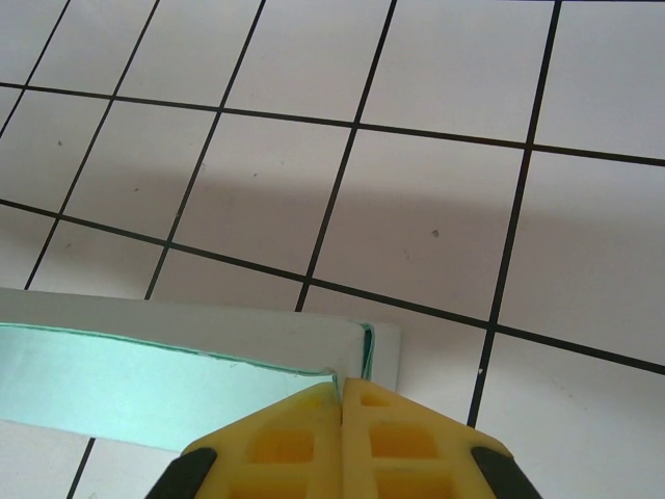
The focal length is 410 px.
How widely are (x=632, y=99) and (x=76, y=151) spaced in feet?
1.202

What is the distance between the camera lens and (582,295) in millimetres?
194

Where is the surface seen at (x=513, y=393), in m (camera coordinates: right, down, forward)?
(0.085, 0.065, 0.190)

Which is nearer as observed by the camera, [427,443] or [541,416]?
[427,443]

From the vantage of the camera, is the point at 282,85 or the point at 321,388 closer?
the point at 321,388

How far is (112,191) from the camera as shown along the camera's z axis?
289 millimetres

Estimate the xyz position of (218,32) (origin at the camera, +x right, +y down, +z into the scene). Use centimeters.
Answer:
(-8.5, -16.6, 30.7)

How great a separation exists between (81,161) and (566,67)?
0.331m

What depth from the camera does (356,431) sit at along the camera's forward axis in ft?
0.223

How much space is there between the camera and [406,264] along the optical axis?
22.1cm

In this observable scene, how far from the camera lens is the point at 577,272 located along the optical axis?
0.198 meters

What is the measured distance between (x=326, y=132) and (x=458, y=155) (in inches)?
3.22

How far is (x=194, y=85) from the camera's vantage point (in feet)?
0.976

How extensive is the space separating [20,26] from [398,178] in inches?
15.30

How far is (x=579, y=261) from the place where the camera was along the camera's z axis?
19.9cm

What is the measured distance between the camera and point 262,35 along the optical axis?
0.965 ft

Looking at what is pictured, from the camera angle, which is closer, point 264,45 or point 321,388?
point 321,388

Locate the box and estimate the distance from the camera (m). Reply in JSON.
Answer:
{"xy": [124, 385], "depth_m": 0.123}
